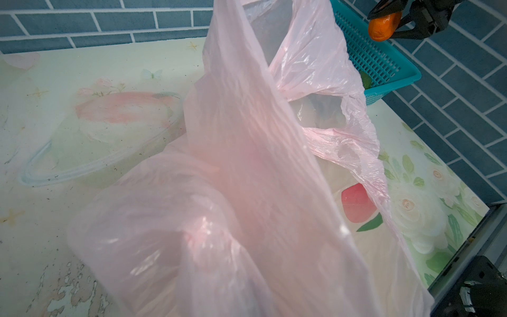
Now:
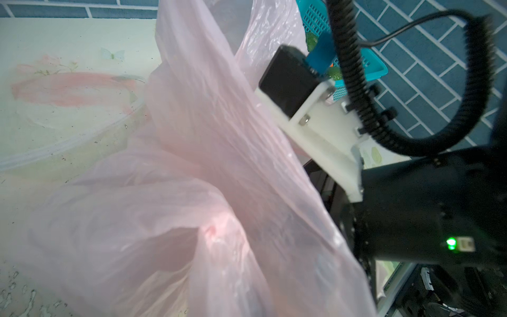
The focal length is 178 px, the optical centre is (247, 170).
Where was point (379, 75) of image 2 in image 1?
[412, 81]
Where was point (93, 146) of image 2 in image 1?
[138, 157]
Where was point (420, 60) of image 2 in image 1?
[459, 62]
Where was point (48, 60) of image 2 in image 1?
[102, 83]
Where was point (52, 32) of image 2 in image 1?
[105, 58]
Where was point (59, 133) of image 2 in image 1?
[111, 146]
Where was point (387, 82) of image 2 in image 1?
[421, 86]
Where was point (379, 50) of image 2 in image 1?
[411, 52]
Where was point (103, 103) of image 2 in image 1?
[146, 119]
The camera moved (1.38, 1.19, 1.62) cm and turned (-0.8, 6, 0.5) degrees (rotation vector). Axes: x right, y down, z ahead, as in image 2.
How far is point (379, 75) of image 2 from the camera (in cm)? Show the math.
Match in image 1: (412, 81)
Lens distortion: small, but non-square pixels can throw off triangulation
Depth by eye ≈ 41.5 cm
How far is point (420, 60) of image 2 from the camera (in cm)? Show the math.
Match in image 1: (459, 62)
Lens distortion: small, but non-square pixels can throw off triangulation
Depth by eye ≈ 46.8 cm
